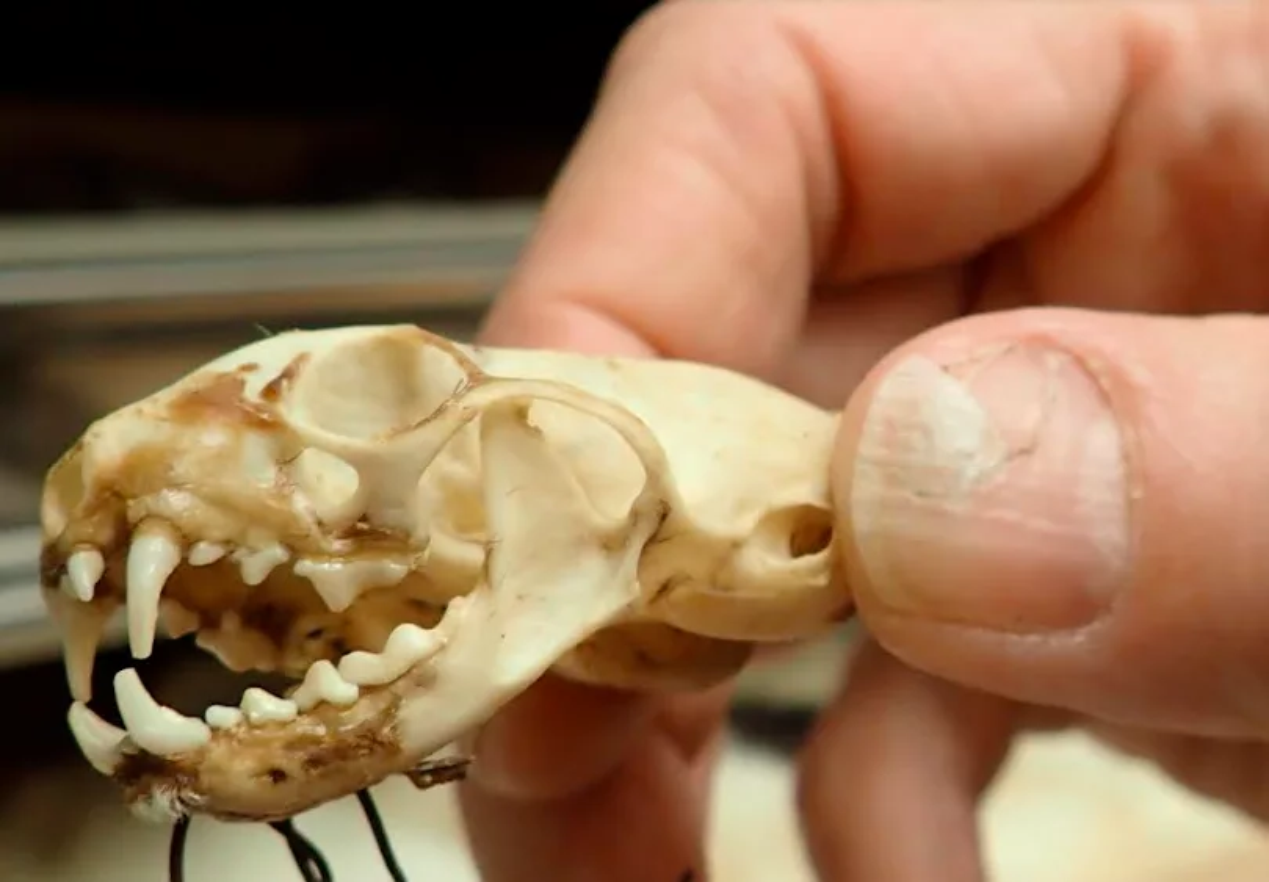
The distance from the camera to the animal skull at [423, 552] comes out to 142 millimeters.
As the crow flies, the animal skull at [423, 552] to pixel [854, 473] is 26 millimeters.
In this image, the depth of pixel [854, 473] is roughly 152 millimeters.
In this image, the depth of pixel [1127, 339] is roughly 151 millimeters.
